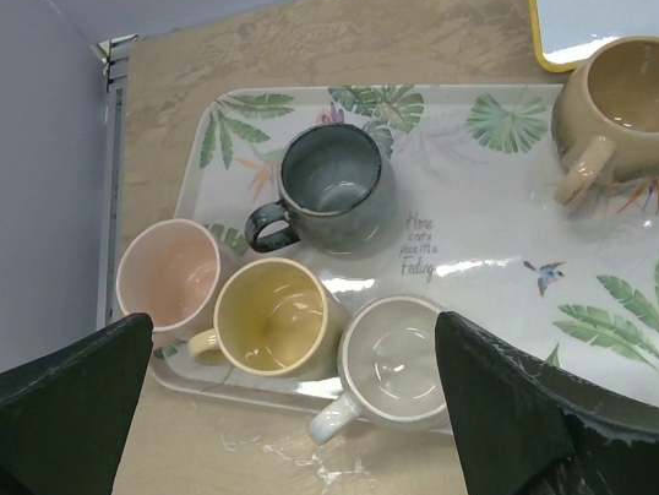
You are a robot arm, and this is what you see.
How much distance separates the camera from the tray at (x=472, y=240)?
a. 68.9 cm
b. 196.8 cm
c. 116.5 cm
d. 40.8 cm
d
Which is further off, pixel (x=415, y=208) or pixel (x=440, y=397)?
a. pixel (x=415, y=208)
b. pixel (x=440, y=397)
a
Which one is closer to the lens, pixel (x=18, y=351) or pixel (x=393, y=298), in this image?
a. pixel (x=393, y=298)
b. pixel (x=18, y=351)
a
